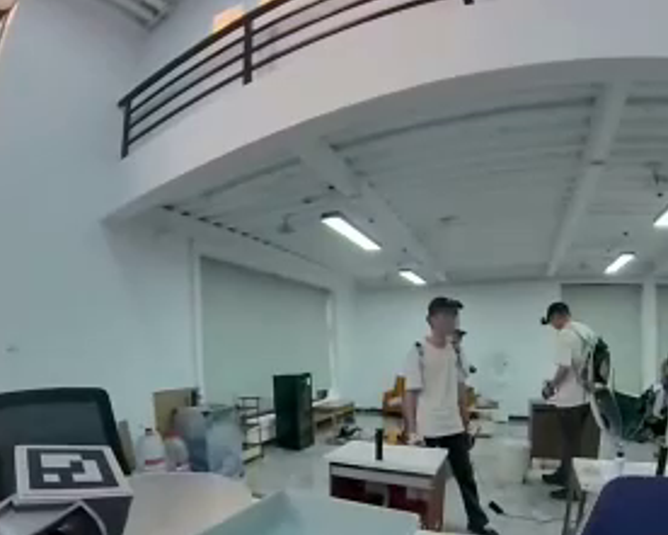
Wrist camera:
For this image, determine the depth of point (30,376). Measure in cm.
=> Looks like 236 cm.
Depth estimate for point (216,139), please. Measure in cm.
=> I'd estimate 264 cm.
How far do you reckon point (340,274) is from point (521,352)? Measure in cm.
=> Approximately 333 cm.
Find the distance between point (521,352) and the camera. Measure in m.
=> It's 5.70 m away.
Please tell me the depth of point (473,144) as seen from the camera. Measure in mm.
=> It's roughly 3076 mm from the lens.
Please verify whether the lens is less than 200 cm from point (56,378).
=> No
